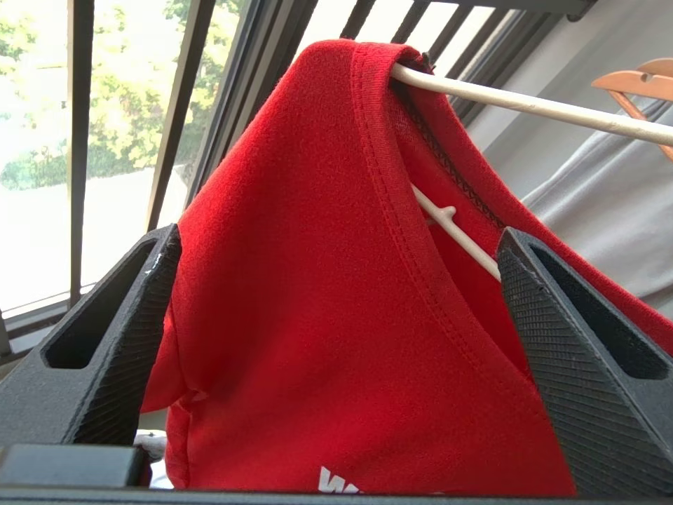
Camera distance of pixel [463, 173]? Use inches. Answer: Depth: 7 inches.
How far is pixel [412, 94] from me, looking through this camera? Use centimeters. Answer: That's 17 centimeters.
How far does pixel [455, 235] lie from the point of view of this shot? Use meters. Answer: 0.18 meters from the camera.
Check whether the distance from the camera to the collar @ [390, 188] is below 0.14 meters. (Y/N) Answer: N
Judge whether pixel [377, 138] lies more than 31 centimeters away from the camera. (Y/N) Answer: N
